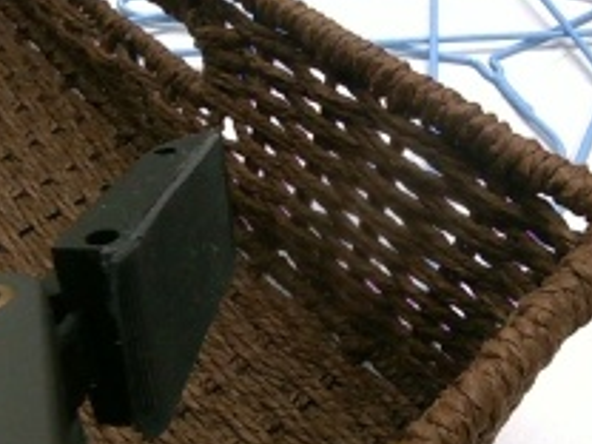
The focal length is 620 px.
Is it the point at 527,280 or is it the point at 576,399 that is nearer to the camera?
the point at 527,280

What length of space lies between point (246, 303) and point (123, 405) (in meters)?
0.156

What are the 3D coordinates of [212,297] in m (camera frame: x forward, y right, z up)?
(0.106, -0.014, -0.013)

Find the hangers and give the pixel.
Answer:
[547, 18]

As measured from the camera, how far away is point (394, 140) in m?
0.159

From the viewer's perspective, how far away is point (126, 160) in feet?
0.957

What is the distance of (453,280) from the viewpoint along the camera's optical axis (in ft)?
0.535

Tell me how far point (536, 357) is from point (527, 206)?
4.7 cm

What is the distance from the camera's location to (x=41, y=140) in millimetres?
298

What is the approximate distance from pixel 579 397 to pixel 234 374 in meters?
0.125

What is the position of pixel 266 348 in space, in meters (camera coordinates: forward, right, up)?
(0.227, -0.010, -0.046)

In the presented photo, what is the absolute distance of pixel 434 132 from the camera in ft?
0.478

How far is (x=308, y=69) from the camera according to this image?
0.177 metres

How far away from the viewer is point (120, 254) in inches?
3.04

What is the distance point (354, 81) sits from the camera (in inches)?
6.39

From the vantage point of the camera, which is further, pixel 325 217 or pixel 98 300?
pixel 325 217

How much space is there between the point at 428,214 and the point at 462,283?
0.021 meters

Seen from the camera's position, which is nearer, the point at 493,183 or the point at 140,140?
the point at 493,183
